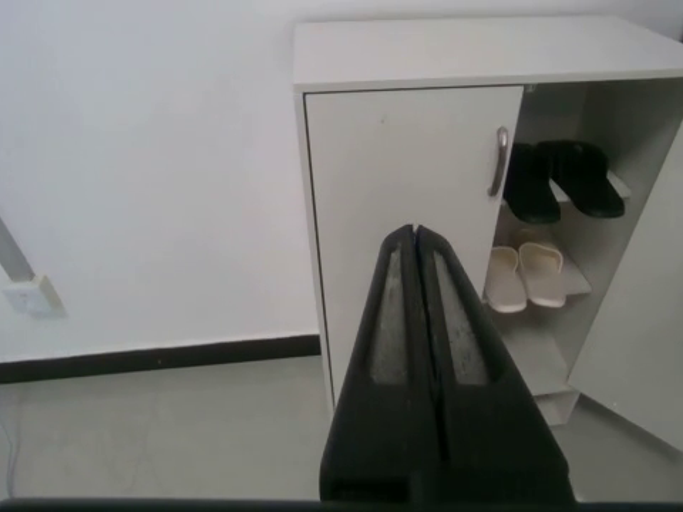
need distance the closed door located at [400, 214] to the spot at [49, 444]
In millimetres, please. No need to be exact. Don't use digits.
eight hundred fifty-one millimetres
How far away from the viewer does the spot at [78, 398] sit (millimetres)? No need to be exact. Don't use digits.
nine hundred ninety-five millimetres
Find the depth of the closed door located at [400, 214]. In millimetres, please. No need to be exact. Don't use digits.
five hundred twenty-four millimetres
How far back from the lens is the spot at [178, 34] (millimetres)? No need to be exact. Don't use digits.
six hundred thirty-two millimetres
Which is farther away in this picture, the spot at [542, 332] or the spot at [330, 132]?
the spot at [542, 332]
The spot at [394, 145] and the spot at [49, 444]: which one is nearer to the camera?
the spot at [394, 145]
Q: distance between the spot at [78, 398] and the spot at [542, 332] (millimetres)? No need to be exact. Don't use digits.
nine hundred sixty-one millimetres
